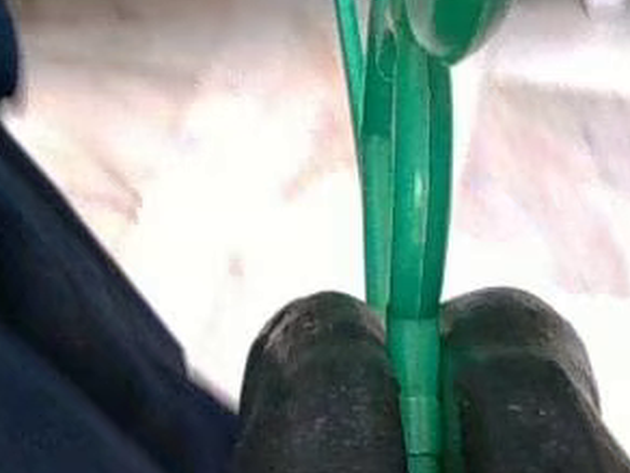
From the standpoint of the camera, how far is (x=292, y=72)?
98.2 centimetres

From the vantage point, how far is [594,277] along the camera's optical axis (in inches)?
32.69

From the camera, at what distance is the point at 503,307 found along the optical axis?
0.279 feet

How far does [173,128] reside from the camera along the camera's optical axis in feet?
3.155

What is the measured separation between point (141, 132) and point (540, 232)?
0.435 meters

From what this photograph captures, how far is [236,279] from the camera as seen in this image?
2.843ft

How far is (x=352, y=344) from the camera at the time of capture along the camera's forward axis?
0.247 ft

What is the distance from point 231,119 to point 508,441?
90.9 cm

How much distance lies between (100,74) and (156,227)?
0.217 m

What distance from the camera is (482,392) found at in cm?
7.3

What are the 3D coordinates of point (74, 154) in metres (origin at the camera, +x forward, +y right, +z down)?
(0.958, -0.258, -0.087)

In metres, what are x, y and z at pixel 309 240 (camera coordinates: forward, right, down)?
(0.880, -0.004, 0.005)

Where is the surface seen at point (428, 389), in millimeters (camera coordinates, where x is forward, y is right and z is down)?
(82, 11, 15)

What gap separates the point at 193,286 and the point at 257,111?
8.41 inches

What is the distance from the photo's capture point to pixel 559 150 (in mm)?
901

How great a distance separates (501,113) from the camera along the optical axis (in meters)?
0.930
